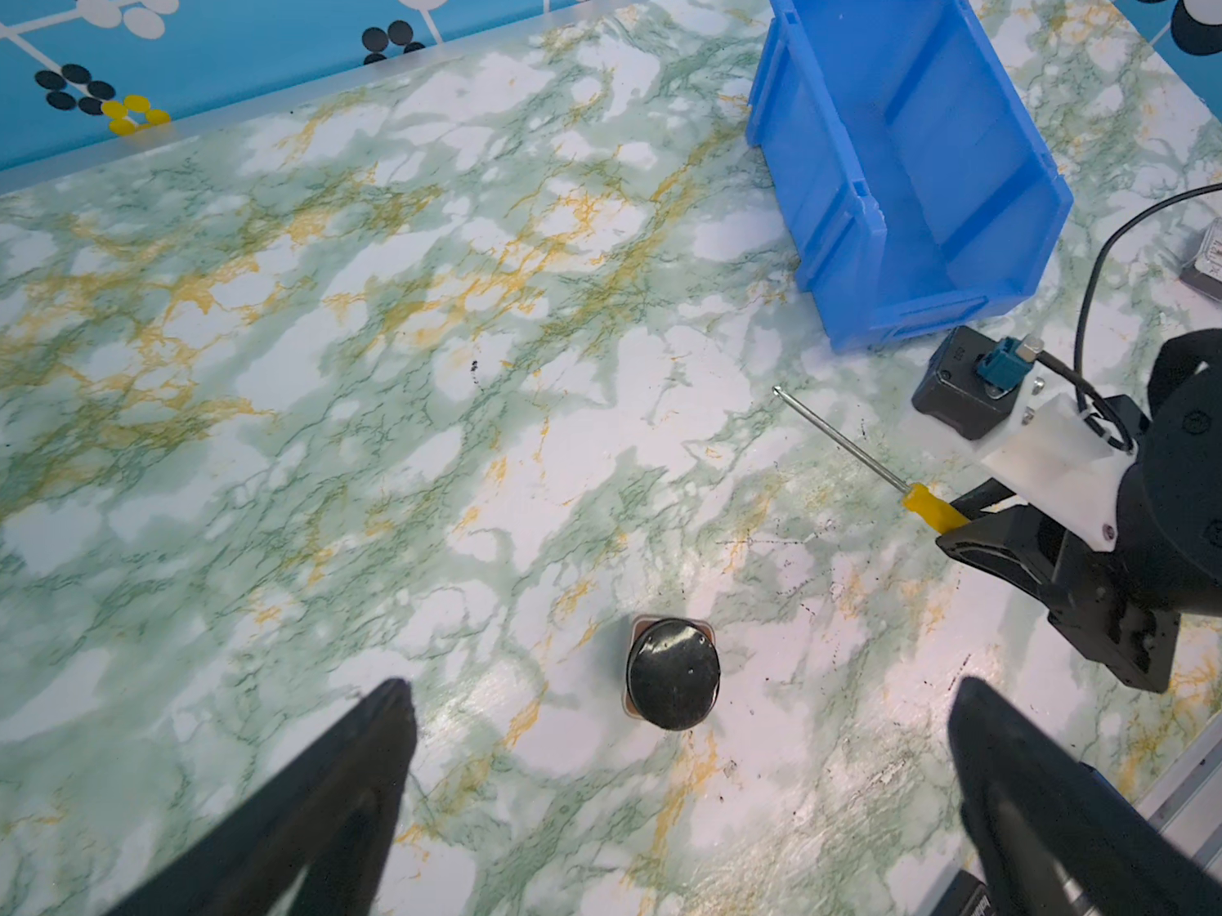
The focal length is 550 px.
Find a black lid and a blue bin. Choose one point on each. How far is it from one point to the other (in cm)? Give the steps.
Black lid: at (674, 666), depth ≈ 25.0 cm
Blue bin: at (925, 199), depth ≈ 48.2 cm
Offset across the image ≈ 35.7 cm
Depth offset = 48.2 − 25.0 = 23.2 cm
Distance = √(offset across the image² + depth offset²) = √(35.7² + 23.2²) = 42.6 cm
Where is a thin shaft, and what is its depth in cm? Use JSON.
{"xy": [778, 390], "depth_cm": 41.7}
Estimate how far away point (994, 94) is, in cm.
39.7
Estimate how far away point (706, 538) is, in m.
0.377
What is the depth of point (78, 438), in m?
0.339
